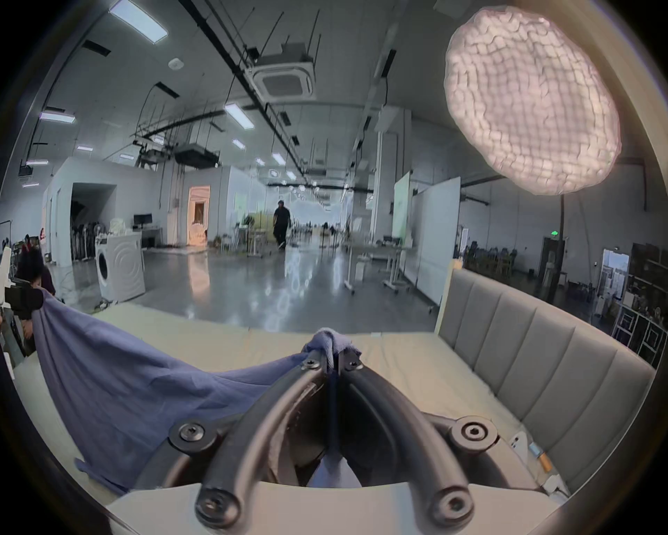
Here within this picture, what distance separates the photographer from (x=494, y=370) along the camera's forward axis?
0.478 metres

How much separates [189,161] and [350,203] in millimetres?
6003

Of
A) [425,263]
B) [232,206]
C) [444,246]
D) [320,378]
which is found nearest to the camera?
[320,378]

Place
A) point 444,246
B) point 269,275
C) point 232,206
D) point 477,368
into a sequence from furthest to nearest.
1. point 232,206
2. point 269,275
3. point 444,246
4. point 477,368

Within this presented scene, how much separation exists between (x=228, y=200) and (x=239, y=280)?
4.192 metres

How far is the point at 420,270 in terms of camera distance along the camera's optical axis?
10.513 feet

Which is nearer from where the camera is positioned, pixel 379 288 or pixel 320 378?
pixel 320 378

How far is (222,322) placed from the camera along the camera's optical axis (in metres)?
1.754

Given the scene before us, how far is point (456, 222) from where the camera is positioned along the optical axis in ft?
6.957

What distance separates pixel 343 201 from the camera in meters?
6.814

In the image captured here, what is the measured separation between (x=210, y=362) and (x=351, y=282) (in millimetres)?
2945

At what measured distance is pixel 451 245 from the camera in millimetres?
2250

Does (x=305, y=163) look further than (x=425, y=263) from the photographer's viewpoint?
Yes

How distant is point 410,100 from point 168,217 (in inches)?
340.57

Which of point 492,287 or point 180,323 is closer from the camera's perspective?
point 492,287

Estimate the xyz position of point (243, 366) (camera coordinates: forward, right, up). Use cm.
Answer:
(60.4, -32.6, -35.2)

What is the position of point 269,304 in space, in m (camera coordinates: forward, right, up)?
(2.364, -0.815, -0.455)

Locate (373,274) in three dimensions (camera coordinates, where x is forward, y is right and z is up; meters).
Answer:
(4.218, 0.841, -0.146)

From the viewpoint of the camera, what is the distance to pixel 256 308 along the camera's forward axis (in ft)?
7.305

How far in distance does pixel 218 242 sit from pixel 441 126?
858.8 cm

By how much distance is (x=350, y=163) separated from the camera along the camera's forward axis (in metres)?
7.156

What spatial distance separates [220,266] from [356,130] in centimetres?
609.3

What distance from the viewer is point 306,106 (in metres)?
4.854
